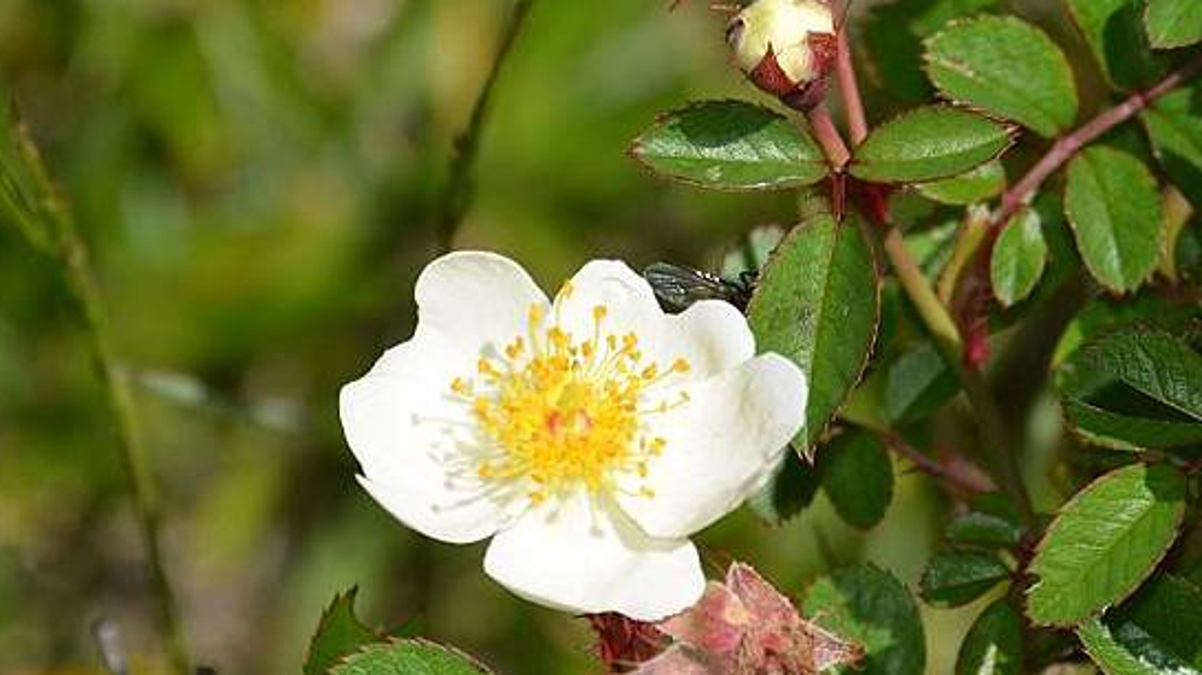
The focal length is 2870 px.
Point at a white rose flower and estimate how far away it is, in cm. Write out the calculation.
Location: (570, 429)
Edge pixels: (340, 398), (777, 459)
Apparent size = sqrt((777 - 340)^2 + (459 - 398)^2) = 441 px
Actual size ≈ 3.4 cm
Depth = focal length * actual size / apparent size = 2870 * 3.4 / 441 = 22.1 cm
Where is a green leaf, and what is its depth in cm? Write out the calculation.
Location: (819, 314)
Edge pixels: (810, 451), (819, 215)
Apparent size = sqrt((819 - 810)^2 + (451 - 215)^2) = 236 px
Actual size ≈ 1.7 cm
Depth = focal length * actual size / apparent size = 2870 * 1.7 / 236 = 20.7 cm
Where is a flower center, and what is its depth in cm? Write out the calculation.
Location: (565, 406)
Edge pixels: (475, 420), (684, 395)
Apparent size = sqrt((684 - 475)^2 + (420 - 395)^2) = 210 px
Actual size ≈ 1.7 cm
Depth = focal length * actual size / apparent size = 2870 * 1.7 / 210 = 23.2 cm
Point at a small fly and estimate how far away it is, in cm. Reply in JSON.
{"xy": [698, 285], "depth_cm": 21.8}
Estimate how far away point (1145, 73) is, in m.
0.222
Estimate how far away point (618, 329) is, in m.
0.224
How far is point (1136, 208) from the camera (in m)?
0.216
